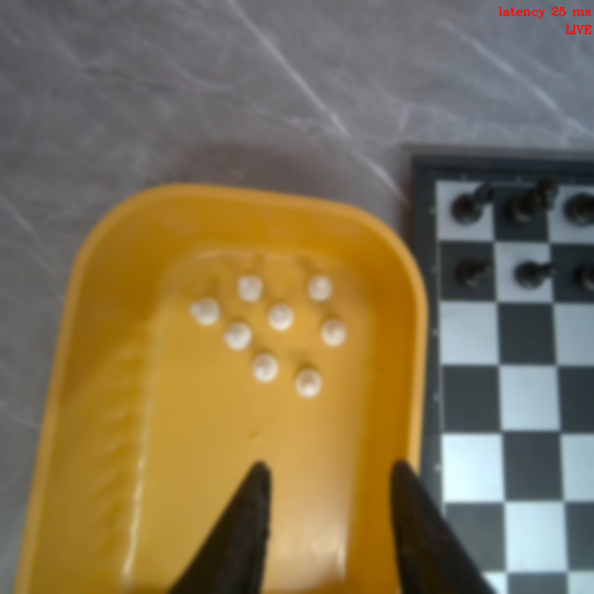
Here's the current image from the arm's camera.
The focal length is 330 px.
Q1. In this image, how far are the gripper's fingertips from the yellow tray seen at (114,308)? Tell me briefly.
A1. 14.3 cm away.

